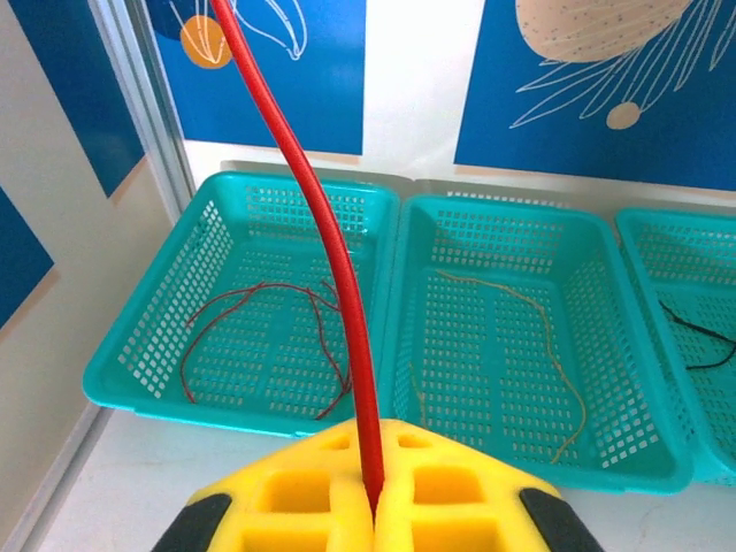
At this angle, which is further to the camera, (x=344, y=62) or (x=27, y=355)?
(x=344, y=62)

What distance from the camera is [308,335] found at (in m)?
0.561

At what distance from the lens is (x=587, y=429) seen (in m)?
0.484

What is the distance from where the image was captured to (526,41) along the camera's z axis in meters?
0.488

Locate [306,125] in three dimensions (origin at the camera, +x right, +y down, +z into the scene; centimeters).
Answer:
(-8.2, -19.6, 59.3)

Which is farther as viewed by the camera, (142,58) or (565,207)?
(565,207)

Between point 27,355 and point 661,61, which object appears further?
point 661,61

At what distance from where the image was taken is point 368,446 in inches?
2.83

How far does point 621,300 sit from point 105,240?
59.4cm

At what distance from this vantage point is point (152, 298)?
47.8cm

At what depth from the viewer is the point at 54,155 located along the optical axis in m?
0.445

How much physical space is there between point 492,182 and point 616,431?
0.343 meters

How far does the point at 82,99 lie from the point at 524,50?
1.578ft

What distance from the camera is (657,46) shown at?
47.6 cm

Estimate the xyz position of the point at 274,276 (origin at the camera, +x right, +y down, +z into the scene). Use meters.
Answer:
(-0.130, 0.002, 0.624)

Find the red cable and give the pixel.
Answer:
(340,270)

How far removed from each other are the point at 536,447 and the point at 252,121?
1.712ft

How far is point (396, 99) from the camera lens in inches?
21.79
